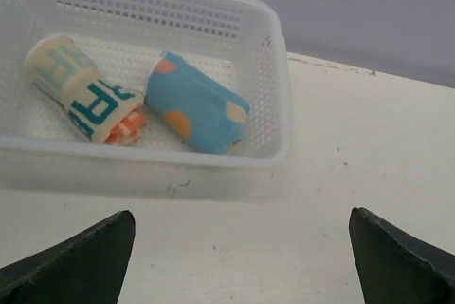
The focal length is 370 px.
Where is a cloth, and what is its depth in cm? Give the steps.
Position in the image: (207, 114)
Opposite edges: (150, 78), (241, 138)
Size in pixels = √((241 - 150)² + (138 - 78)²) = 109 px
True size ≈ 13.7 cm
Depth = focal length × true size / size in pixels = 370 × 13.7 / 109 = 46.5 cm
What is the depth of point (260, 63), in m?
0.53
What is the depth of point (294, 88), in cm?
61.8
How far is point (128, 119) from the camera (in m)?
0.43
